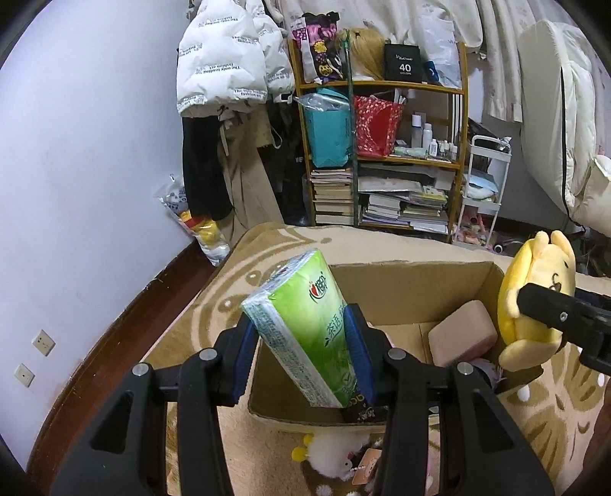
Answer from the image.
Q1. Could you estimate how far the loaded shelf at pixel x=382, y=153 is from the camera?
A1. I'd estimate 87.8 cm.

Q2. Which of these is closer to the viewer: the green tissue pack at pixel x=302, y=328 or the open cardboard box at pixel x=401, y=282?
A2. The green tissue pack is the nearer one.

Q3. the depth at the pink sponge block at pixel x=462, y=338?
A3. The pink sponge block at pixel x=462, y=338 sits about 18.8 cm away.

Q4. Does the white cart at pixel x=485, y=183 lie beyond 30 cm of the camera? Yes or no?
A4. yes

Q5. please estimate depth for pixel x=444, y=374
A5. 6.3 cm from the camera.

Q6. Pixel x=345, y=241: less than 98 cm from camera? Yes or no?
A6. yes

